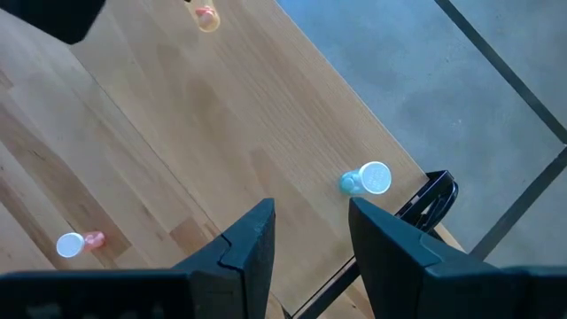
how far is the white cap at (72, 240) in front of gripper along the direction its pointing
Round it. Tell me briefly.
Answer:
17 cm or so.
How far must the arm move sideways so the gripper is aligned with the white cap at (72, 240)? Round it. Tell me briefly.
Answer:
That's 25 cm left.
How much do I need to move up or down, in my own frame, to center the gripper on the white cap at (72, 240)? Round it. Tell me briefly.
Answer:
Should be 14 cm down.
